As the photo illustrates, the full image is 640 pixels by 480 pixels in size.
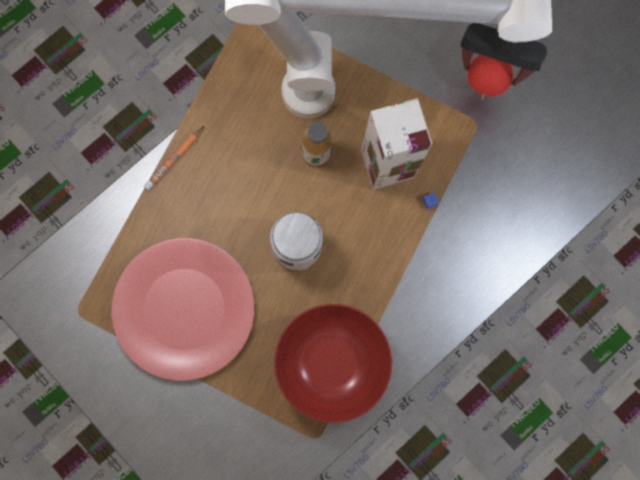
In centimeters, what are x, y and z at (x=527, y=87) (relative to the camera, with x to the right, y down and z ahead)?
(35.0, -25.7, 161.5)

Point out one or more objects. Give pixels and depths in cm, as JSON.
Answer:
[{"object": "jar", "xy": [296, 241], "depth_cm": 145.3}, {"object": "bottle", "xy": [316, 145], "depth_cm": 147.2}]

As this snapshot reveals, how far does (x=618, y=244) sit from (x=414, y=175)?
2.889 ft

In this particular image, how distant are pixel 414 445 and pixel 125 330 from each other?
884mm

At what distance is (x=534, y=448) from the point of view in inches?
85.28

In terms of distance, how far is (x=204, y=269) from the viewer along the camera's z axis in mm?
1548

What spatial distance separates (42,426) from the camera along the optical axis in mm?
2151

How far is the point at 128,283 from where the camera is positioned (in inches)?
60.49

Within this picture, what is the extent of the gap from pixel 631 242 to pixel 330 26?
1015 mm

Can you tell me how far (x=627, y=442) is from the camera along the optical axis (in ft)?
7.13

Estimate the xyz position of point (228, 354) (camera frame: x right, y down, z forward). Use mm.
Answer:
(-145, 182, 1521)

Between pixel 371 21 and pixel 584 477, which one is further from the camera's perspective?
pixel 584 477

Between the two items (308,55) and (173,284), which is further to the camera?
(173,284)

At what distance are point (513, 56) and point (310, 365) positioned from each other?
57.1 centimetres

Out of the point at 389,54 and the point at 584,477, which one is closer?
the point at 389,54

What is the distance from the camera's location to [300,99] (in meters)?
1.56

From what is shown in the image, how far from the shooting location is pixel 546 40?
1.63 meters

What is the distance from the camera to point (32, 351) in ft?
5.01
